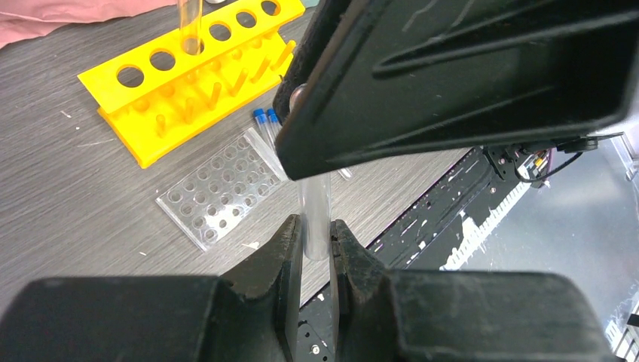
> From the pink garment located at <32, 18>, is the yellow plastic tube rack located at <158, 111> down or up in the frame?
down
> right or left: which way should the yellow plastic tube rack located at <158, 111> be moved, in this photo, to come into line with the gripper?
right
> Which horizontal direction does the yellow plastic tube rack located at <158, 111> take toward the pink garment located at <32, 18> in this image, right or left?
left
